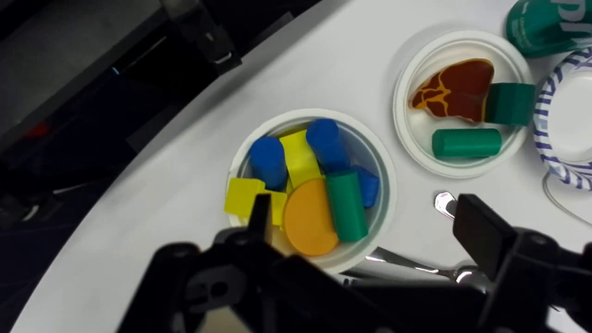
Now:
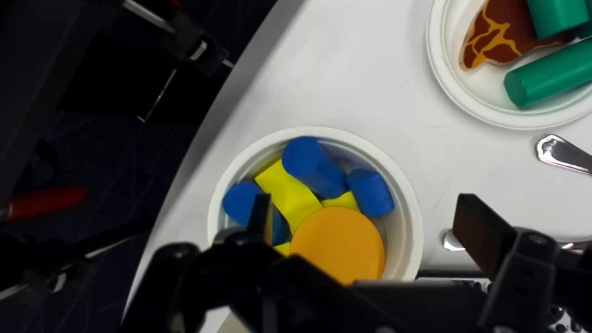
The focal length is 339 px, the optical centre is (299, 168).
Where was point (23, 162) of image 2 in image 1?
[54, 109]
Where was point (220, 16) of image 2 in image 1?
out of view
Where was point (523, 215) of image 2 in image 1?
[410, 246]
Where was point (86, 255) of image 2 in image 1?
[54, 191]
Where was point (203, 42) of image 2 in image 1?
[230, 53]
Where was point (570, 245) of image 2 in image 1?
[437, 271]
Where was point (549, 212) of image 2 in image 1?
[428, 245]
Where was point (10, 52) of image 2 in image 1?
[79, 20]
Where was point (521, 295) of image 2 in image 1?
on the gripper
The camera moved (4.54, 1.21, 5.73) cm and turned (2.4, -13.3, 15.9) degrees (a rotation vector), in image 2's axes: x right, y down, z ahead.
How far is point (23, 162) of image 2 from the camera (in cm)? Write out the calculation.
Match in image 1: (54, 109)
Lens distortion: small
With the camera's turn undone = (54, 109) rotated by (-2.4, 13.3, -15.9) degrees = (154, 180)
Parallax in x = 154 - 23 = 131 px
Pixels from centre = 154 - 299 = -145 px
Depth = (focal length * move right - pixels from centre * move ahead) / parallax = (339 * 4.54 - (-145) * 5.73) / 131 = (1539.06 - (-830.85)) / 131 = 2369.91 / 131 = 18.1 cm
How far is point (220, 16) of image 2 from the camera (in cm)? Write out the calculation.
Match in image 1: out of view, so can't triangulate
Estimated depth ≈ 102.4 cm
